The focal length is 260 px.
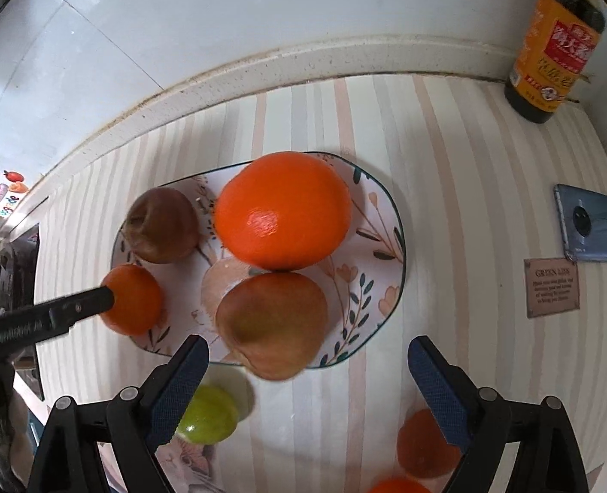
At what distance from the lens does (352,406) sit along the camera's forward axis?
6.82 inches

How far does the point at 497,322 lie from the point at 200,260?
0.830ft

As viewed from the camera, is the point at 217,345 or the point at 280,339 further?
the point at 217,345

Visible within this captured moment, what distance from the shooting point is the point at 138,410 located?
0.191ft

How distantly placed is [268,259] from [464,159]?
0.185 meters

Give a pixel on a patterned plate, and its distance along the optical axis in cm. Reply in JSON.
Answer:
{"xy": [378, 248], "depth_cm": 17.9}

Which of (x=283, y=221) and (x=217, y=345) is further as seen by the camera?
(x=217, y=345)

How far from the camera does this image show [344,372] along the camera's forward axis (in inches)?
7.12

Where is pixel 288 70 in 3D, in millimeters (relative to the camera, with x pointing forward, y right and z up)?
(232, -16, 184)

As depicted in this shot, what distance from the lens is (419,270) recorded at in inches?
7.24

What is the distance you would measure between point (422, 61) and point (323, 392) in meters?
0.324

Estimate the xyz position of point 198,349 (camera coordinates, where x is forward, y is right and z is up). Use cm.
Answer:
(9.7, -4.4, -4.2)

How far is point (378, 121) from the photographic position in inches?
8.55

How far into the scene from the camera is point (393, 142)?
0.688 feet

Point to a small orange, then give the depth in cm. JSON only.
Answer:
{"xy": [133, 300], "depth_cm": 18.3}

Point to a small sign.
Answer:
[552,287]

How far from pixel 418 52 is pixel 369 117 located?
0.097m

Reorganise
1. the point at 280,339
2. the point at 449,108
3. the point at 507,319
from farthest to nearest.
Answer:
the point at 449,108, the point at 507,319, the point at 280,339

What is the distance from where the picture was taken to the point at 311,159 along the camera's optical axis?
0.483 ft

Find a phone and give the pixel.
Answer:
(595,225)

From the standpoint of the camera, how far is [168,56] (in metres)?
0.198

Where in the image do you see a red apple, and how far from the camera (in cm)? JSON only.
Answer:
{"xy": [273, 323], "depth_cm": 13.1}

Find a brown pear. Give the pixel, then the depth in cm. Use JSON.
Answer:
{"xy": [161, 225], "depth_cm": 17.6}
